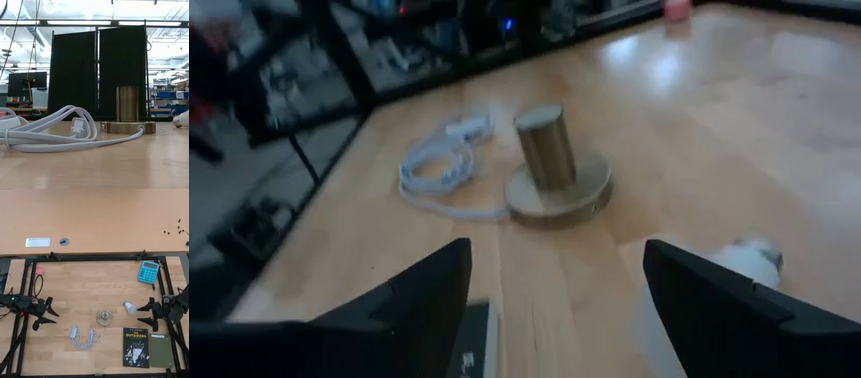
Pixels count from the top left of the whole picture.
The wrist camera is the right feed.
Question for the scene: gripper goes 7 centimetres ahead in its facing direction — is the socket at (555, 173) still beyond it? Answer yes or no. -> Yes.
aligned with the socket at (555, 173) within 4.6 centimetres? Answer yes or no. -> Yes.
